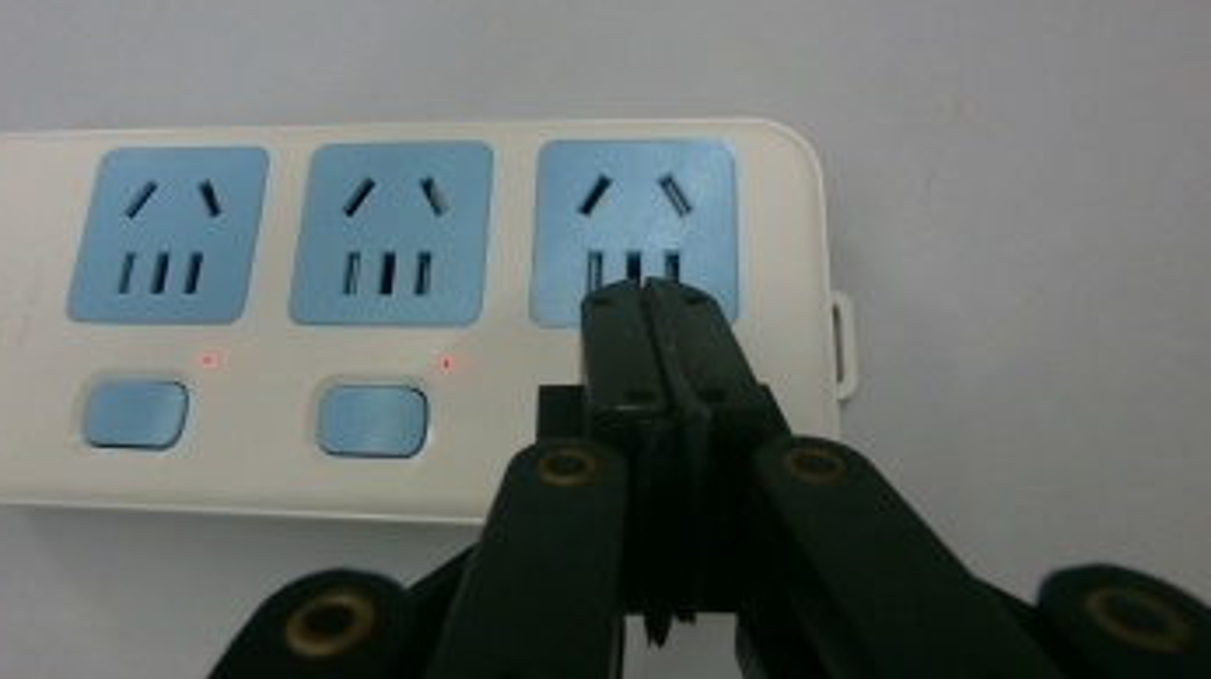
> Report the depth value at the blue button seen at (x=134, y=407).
12.9cm.
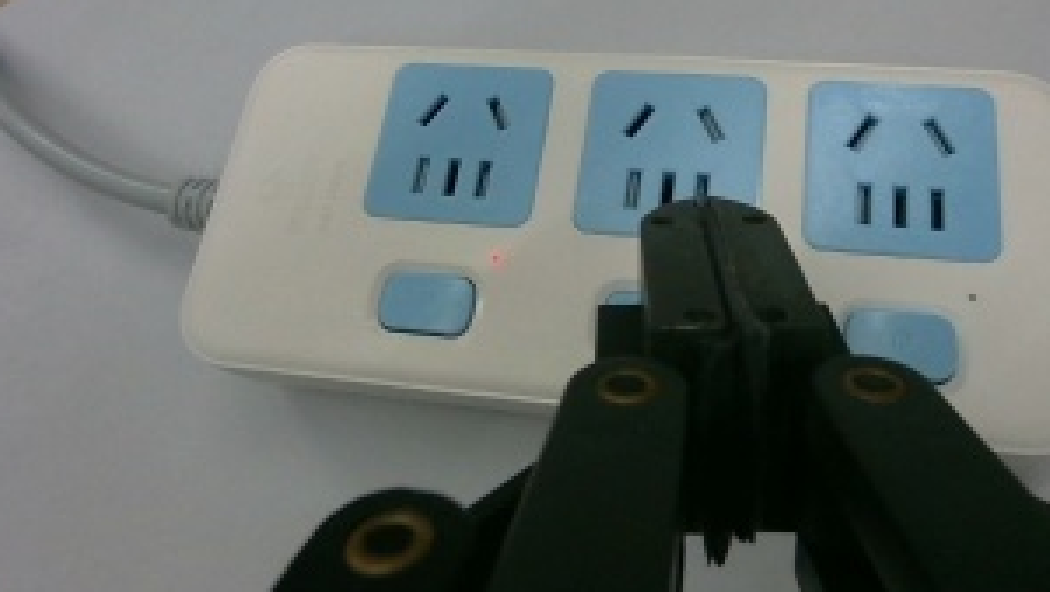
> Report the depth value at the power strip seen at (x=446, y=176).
14.9cm.
